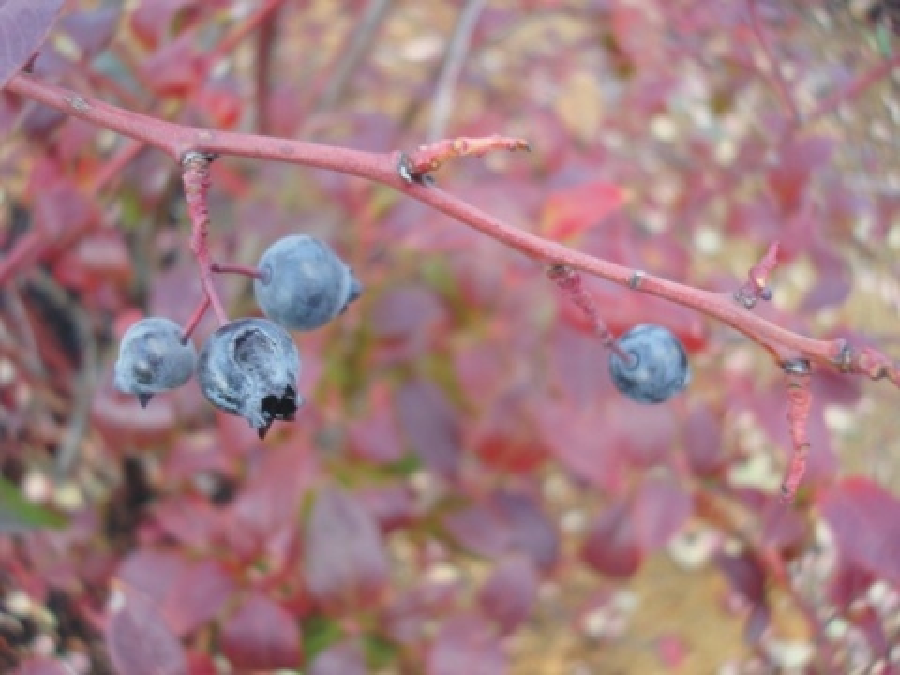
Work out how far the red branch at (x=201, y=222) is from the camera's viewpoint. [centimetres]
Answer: about 13.5cm
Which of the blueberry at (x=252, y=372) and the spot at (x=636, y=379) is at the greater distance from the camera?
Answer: the spot at (x=636, y=379)
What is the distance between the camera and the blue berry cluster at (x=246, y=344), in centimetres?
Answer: about 13.6cm
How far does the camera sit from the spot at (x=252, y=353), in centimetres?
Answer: about 13.6cm
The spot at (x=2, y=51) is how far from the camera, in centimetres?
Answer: about 13.3cm
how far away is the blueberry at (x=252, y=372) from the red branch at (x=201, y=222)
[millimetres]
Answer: about 14mm
